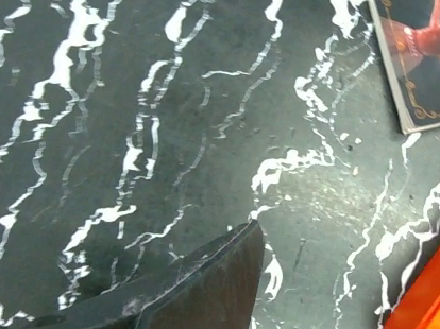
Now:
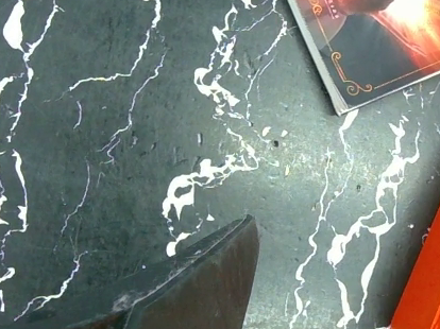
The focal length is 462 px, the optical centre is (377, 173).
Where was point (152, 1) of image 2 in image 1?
[275, 22]
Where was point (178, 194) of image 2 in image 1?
[266, 173]
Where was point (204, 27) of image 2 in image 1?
[310, 47]
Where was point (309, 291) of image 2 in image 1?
[357, 277]
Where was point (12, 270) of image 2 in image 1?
[133, 207]
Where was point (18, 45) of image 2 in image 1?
[175, 38]
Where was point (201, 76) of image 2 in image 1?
[301, 84]
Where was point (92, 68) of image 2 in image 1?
[223, 64]
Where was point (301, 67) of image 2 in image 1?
[380, 90]
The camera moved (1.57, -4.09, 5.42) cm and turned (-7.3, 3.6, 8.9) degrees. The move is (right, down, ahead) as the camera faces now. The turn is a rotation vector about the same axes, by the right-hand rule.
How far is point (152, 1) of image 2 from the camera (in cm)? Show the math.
Match in image 1: (275, 22)
Lens distortion: small
Corrected for the turn = (275, 22) rotated by (7.3, -3.6, -8.9) degrees = (210, -28)
Disparity in x = 210 − 152 = 58 px
Pixels from centre = 210 − 377 = -167 px
Depth = (focal length × move right − pixels from centre × move ahead) ÷ disparity = (462 × 1.57 − (-167) × 5.42) ÷ 58 = (725.34 − (-905.14)) ÷ 58 = 1630.48 ÷ 58 = 28.1 cm
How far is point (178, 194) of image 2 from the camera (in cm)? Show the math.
Match in image 1: (266, 173)
Lens distortion: small
Corrected for the turn = (266, 173) rotated by (7.3, -3.6, -8.9) degrees = (231, 133)
Disparity in y = 133 − 194 = -61 px
Pixels from centre = 133 − 173 = -40 px
Depth = (focal length × move down − pixels from centre × move ahead) ÷ disparity = (462 × (-4.09) − (-40) × 5.42) ÷ (-61) = (-1889.58 − (-216.8)) ÷ (-61) = -1672.78 ÷ (-61) = 27.4 cm
